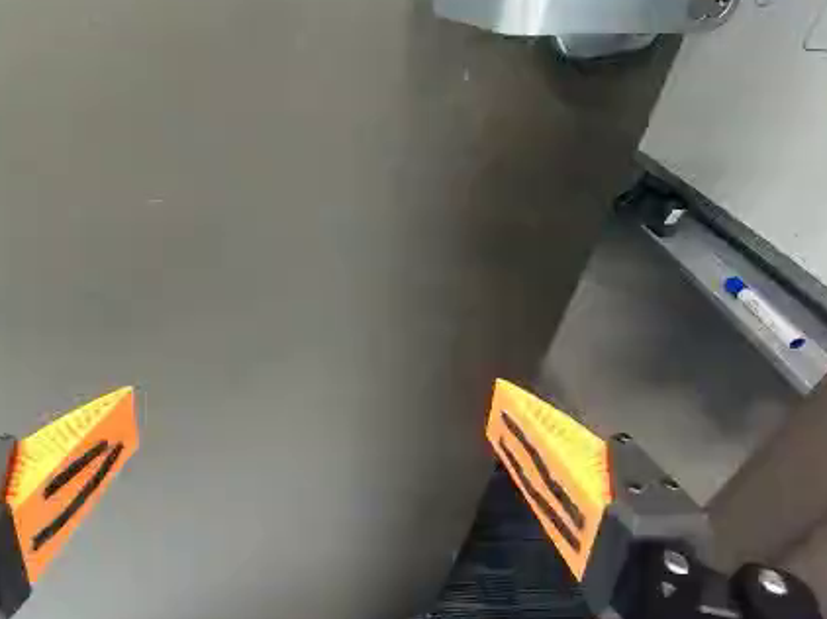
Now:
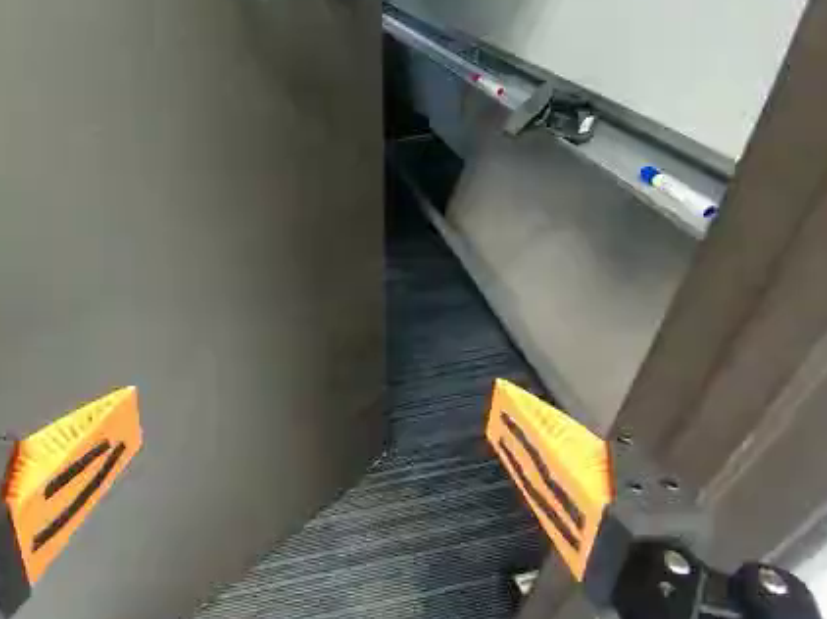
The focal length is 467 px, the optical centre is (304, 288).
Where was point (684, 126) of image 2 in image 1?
[785, 243]
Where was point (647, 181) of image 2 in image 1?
[732, 293]
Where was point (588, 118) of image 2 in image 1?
[678, 210]
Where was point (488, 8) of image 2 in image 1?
hidden
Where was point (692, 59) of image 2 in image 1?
[809, 175]
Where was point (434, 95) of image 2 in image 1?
hidden
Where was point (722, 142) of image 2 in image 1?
[825, 270]
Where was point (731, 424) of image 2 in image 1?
hidden
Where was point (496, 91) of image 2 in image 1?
hidden
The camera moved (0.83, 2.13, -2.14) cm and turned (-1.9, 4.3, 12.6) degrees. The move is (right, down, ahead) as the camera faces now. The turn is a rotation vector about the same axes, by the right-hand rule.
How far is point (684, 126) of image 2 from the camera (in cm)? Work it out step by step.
Match in image 1: (785, 243)
Lens distortion: too large to triangulate
Depth by eye ≈ 62.4 cm
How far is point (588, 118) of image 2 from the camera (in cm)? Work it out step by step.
Match in image 1: (678, 210)
Lens distortion: small
Without the rotation = (678, 210) rotated by (1.9, -4.3, -12.6) degrees = (601, 126)
Parallax in x = 601 − 588 = 13 px
Pixels from centre = 601 − 304 = 297 px
Depth = (focal length × move right − pixels from centre × move ahead) ÷ parallax = (467 × 0.83 − 297 × (-2.14)) ÷ 13 = (387.61 − (-635.58)) ÷ 13 = 1023.19 ÷ 13 = 78.7 cm
